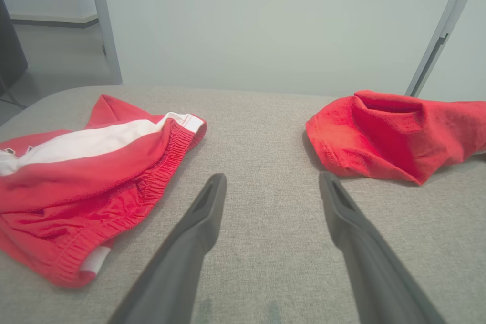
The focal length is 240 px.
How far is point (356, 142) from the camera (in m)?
0.278
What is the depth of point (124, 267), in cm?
16.3
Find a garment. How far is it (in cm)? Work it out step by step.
Location: (385, 136)
Edges: (432, 173), (439, 101)
Span in the image = √((439 - 432)² + (173 - 101)²) = 72 px
True span ≈ 7.8 cm
Depth = focal length · true span / span in the image = 240 · 7.8 / 72 = 26.0 cm
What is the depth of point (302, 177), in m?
0.254
